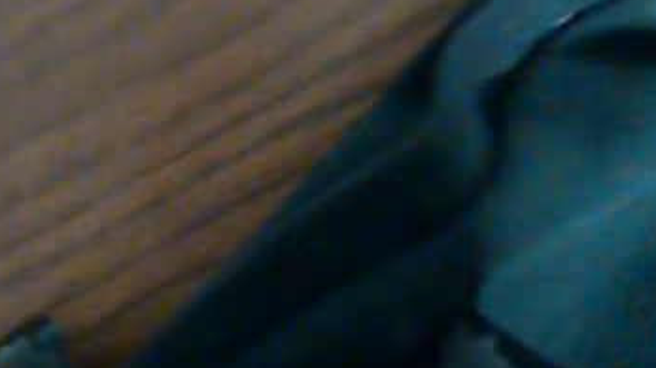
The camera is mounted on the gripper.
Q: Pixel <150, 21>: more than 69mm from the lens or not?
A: yes
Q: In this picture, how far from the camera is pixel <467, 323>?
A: About 95mm.
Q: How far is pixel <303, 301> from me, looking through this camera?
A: That's 99mm.
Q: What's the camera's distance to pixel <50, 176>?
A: Roughly 93mm from the viewpoint.
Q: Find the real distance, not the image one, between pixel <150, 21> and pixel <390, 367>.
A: The distance is about 67mm.
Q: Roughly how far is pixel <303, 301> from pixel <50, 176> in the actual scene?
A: About 45mm, straight-line.
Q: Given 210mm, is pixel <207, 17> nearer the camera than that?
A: yes
